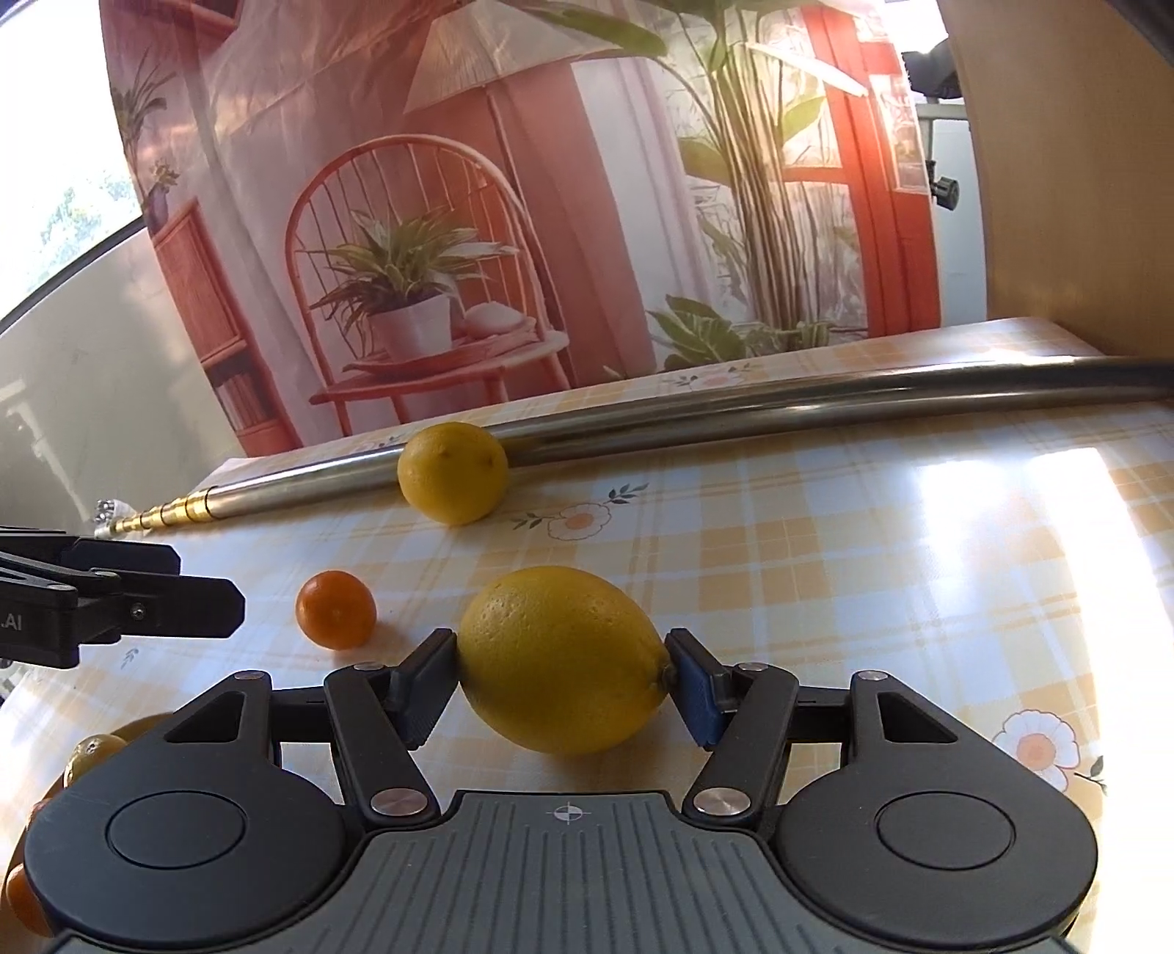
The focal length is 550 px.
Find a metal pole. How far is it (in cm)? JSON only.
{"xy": [734, 419], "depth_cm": 27.3}
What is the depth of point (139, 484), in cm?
108.4
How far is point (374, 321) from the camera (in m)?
0.76
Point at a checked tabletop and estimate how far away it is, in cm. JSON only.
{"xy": [881, 573], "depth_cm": 17.9}
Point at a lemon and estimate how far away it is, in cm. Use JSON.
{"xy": [563, 659], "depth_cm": 11.8}
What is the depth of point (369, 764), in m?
0.07
